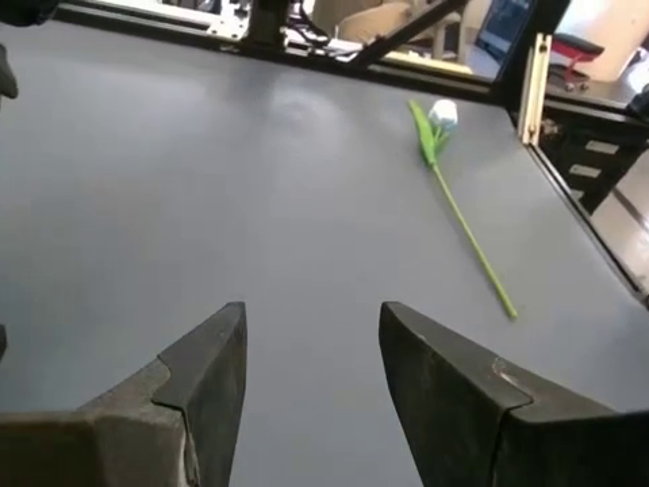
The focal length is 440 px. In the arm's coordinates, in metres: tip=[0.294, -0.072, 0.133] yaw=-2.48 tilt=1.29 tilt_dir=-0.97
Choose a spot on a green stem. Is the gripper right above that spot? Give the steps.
Green stem: pixel (480, 254)
Where the gripper would land: below the picture
Error right in the picture ≈ 0.190 m
Error up in the picture ≈ 0.217 m
Picture right, in the arm's axes = (cos(yaw), sin(yaw)) = (cos(-2.48), sin(-2.48)) = (-0.789, -0.614)
Picture up, in the arm's axes = (-sin(yaw), cos(yaw)) = (0.614, -0.789)
Move = error right * picture right + error up * picture up = 0.190 * (-0.789, -0.614) + 0.217 * (0.614, -0.789) = (-0.017, -0.288) m
Goal = tip + move = (0.294, -0.072) + (-0.017, -0.288) = (0.277, -0.360) m
Length of the move = sqrt((-0.017)^2 + (-0.288)^2) = 0.289 m
Lined up (within 0.02 m)? 0.289 >= 0.02, so no
